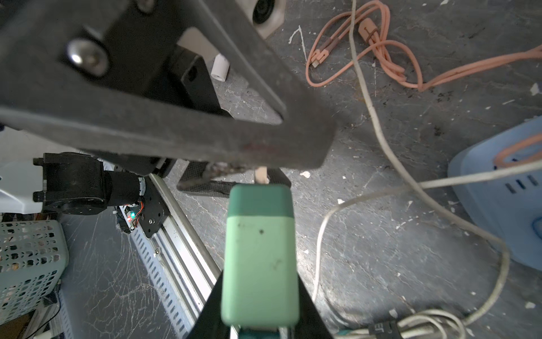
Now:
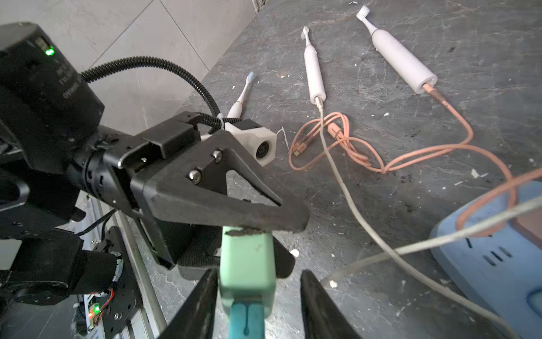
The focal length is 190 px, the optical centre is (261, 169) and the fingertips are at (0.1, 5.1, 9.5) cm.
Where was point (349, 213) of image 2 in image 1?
[370, 136]
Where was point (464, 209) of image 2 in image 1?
[506, 139]
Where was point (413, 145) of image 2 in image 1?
[468, 50]
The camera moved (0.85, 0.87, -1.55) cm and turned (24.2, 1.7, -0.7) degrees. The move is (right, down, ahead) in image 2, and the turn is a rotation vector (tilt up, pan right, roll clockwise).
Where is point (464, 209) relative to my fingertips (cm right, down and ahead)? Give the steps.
Same point in image 1: (506, 139)
Lens distortion: small
With the camera's turn undone = (506, 139) rotated by (-24.2, -1.7, 0.7) degrees = (498, 223)
Disparity in x = 498 - 464 = 34 px
Pixels from centre = 498 - 261 = 237 px
Depth = (focal length · move right - pixels from centre · move ahead) / disparity = (190 · 0.85 - 237 · (-1.55)) / 34 = (161.5 - (-367.35)) / 34 = 528.85 / 34 = 15.6 cm
Right of the camera ≈ 16.8 cm
Down from the camera ≈ 3.0 cm
From the fingertips = (right, down, depth) - fingertips = (16.8, 3.0, 15.6) - (0.1, 5.1, 9.5) = (16.7, -2.1, 6.1) cm
Between the fingers? no
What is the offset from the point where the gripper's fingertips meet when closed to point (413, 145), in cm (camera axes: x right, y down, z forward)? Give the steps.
Same point in image 1: (468, 50)
Lens distortion: small, but non-square pixels can throw off triangulation
Depth ≈ 23.2 cm
Right of the camera ≈ 18.7 cm
Down from the camera ≈ -2.8 cm
From the fingertips = (right, down, depth) - fingertips = (18.7, -2.8, 23.2) - (0.1, 5.1, 9.5) = (18.6, -7.9, 13.7) cm
Between the fingers? no
